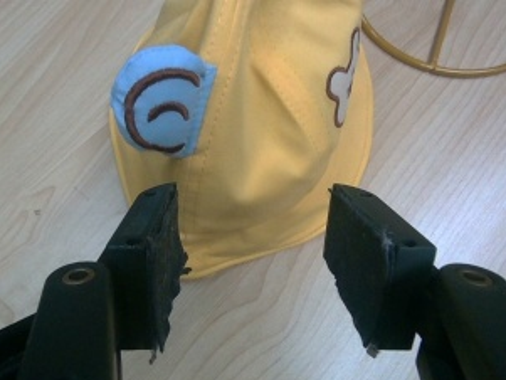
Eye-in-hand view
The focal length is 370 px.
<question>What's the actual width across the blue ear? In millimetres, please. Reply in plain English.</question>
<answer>Roughly 37 mm.</answer>
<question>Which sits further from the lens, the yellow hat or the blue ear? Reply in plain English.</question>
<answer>My answer is the yellow hat.</answer>
